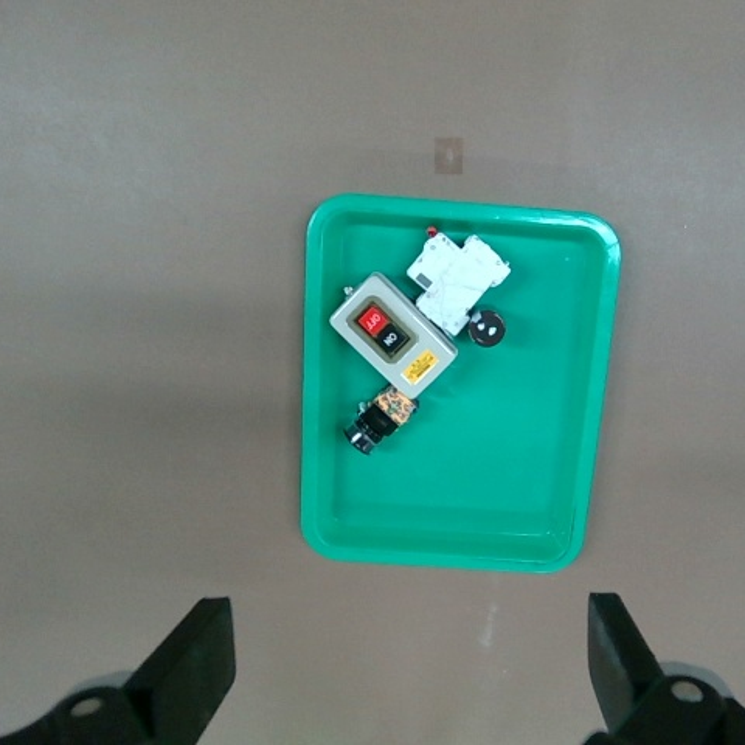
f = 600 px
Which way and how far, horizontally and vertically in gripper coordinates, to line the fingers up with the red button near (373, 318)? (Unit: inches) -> It's 2.1 in to the left and 3.2 in up.
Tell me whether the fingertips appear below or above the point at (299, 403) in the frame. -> In the frame, the fingertips are below the point at (299, 403).
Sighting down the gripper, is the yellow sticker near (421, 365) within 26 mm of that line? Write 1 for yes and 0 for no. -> 0
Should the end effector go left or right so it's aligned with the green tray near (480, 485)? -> Pretty sure it's right.
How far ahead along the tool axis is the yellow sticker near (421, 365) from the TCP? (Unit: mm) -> Estimated 340 mm.
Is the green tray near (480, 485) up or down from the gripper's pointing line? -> Go down.
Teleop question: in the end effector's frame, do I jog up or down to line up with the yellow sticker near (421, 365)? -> Move the gripper up.
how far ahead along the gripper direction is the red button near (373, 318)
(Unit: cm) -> 33.1 cm forward.
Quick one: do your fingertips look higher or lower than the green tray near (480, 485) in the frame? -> The fingertips are lower in the frame.
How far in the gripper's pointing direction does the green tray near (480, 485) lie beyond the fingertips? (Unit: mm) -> Still 408 mm.
